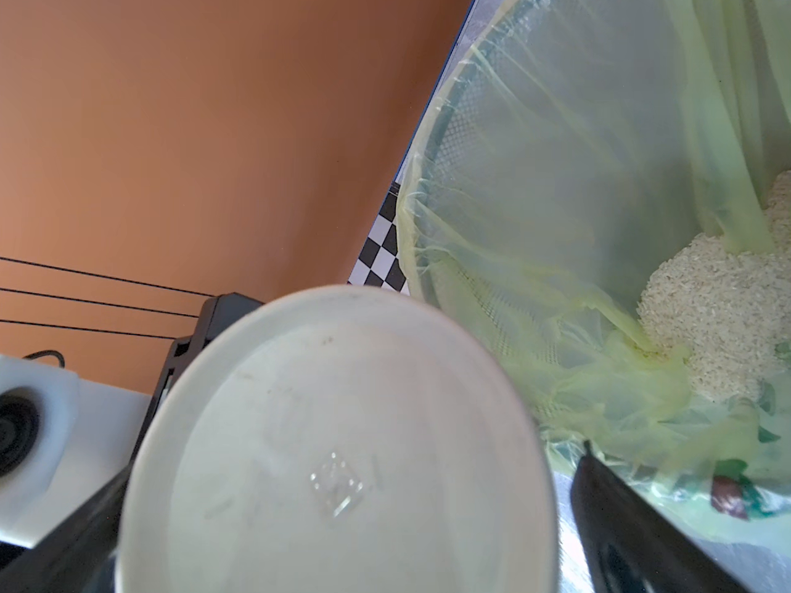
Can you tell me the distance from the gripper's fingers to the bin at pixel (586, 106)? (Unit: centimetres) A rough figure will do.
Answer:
26 cm
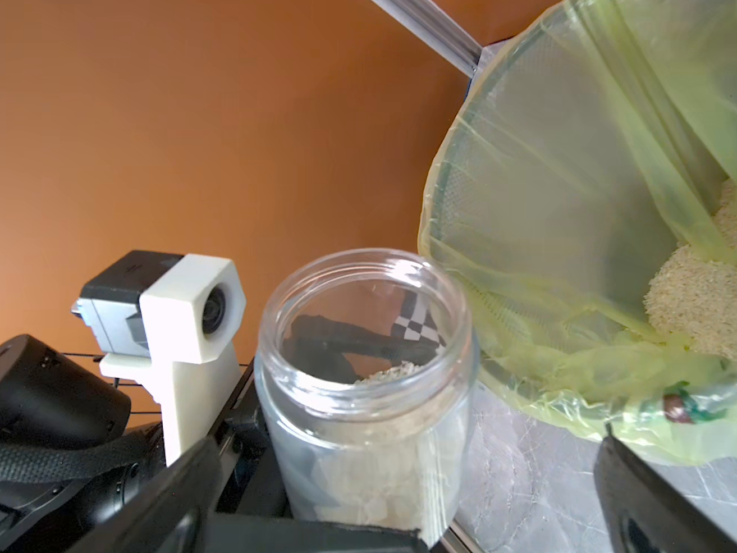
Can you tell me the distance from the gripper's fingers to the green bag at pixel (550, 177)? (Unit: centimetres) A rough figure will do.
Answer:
27 cm
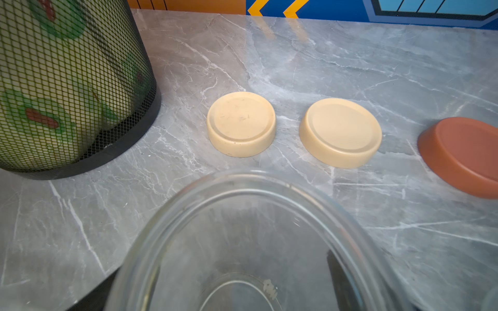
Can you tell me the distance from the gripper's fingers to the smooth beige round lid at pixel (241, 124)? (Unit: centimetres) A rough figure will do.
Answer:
13 cm
